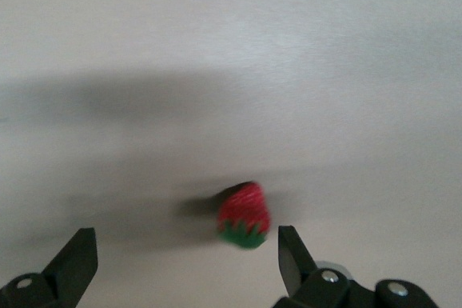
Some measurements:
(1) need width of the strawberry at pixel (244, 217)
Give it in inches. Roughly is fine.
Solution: Approximately 1 inch
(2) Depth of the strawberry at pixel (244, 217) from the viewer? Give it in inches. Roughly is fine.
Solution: Approximately 7 inches
